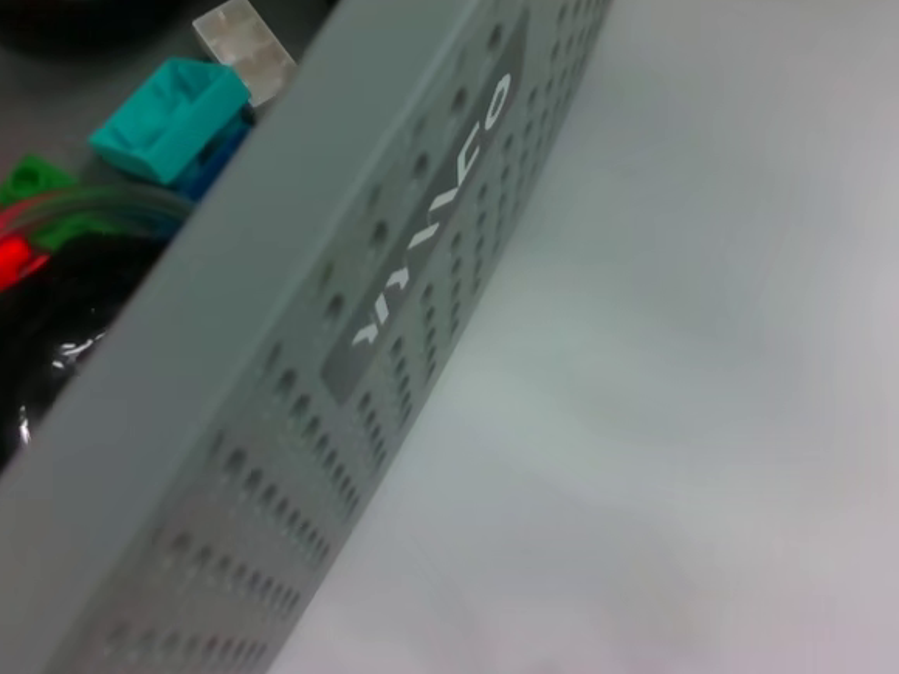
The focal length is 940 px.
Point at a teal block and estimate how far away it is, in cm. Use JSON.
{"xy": [191, 99], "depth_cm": 23.9}
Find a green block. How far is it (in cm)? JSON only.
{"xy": [36, 177], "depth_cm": 23.5}
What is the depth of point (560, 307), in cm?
23.3
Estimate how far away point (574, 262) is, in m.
0.237
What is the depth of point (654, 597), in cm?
20.8
